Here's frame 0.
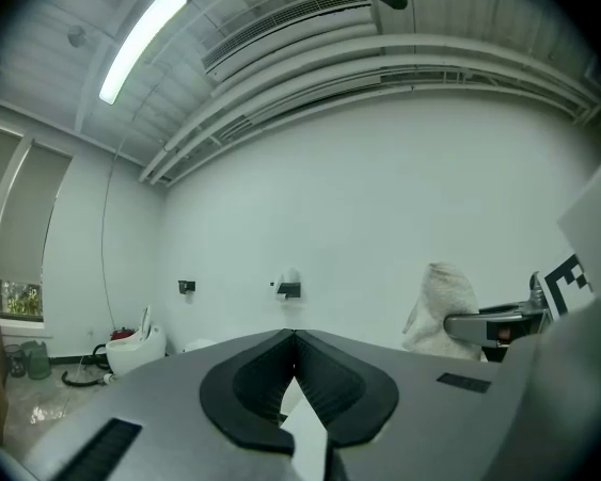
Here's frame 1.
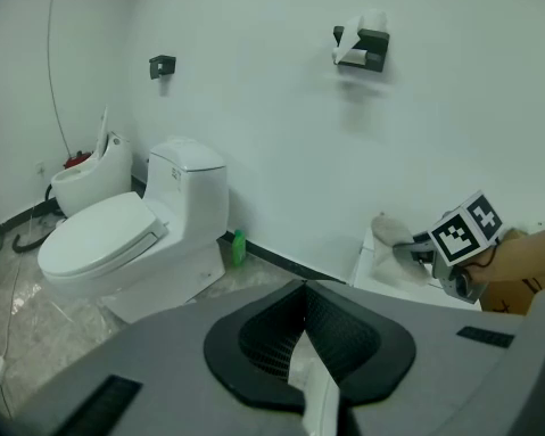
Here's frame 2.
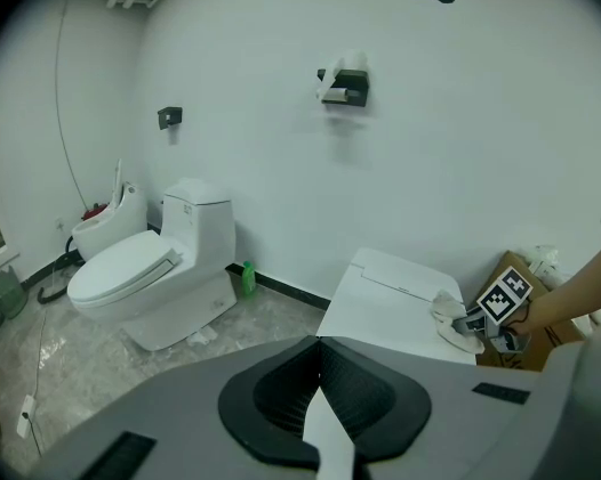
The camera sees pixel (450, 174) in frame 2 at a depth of 0.5 m.
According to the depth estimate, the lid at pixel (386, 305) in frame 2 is 0.4 m from the camera.
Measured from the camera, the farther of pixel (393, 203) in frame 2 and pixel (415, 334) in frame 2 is pixel (393, 203) in frame 2.
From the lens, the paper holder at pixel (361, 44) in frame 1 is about 0.3 m away.
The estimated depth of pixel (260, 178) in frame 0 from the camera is 1.4 m.
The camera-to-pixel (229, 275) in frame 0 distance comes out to 1.3 m.
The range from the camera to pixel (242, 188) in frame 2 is 0.9 m.
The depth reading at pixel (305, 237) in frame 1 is 0.8 m.
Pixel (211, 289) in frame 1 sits 0.9 m from the camera.
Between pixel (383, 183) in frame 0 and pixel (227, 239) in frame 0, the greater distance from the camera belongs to pixel (227, 239) in frame 0.
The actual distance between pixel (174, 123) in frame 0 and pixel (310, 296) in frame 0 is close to 2.5 m.
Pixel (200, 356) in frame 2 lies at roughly 0.7 m from the camera.
